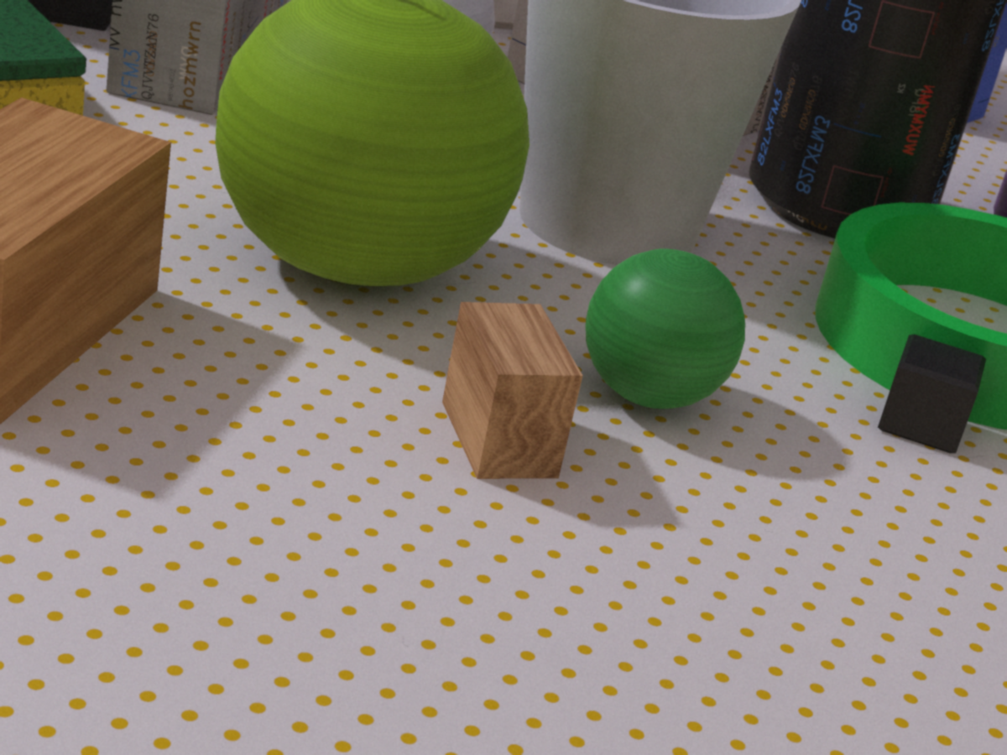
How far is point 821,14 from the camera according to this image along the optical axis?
53.6cm

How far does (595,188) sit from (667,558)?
14.6 centimetres

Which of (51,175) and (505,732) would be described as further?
(51,175)

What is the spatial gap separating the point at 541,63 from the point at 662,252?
0.295ft

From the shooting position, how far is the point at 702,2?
53.5 centimetres

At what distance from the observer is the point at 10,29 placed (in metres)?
0.524

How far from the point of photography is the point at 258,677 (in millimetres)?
332

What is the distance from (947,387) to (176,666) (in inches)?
8.43

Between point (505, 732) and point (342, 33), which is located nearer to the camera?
point (505, 732)

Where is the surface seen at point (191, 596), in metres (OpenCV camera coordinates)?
(-0.061, 0.043, 0.350)

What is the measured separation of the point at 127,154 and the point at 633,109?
142 mm

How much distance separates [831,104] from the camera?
0.540 metres

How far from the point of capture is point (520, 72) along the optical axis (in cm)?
63.3

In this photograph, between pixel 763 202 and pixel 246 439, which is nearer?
pixel 246 439

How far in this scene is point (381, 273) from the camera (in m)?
0.452

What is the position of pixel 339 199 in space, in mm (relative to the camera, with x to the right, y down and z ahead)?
(-40, -44, 434)

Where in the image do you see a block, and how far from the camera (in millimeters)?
[510,390], 394 millimeters

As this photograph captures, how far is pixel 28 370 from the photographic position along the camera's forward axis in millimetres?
395
